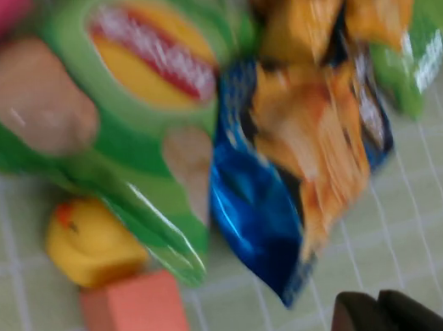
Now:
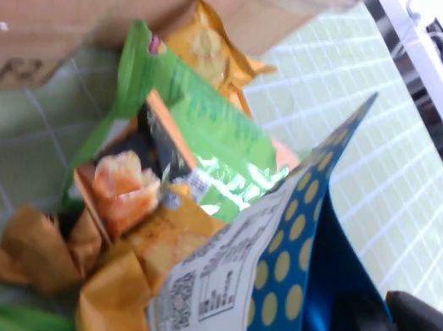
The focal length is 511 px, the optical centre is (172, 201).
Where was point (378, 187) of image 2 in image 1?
out of view
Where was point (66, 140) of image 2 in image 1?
out of view
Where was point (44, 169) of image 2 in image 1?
out of view
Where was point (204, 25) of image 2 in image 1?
out of view
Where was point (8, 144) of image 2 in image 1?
out of view
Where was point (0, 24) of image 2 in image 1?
out of view
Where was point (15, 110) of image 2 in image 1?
out of view
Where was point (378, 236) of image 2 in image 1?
out of view
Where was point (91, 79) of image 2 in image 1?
out of view
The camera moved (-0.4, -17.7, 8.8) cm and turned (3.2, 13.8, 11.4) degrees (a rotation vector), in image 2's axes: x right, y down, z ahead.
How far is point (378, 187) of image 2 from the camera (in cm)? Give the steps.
Match in image 1: out of view, so can't triangulate
Depth by eye ≈ 56.6 cm
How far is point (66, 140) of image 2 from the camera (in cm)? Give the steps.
Match in image 1: out of view, so can't triangulate
Depth by eye ≈ 31.0 cm
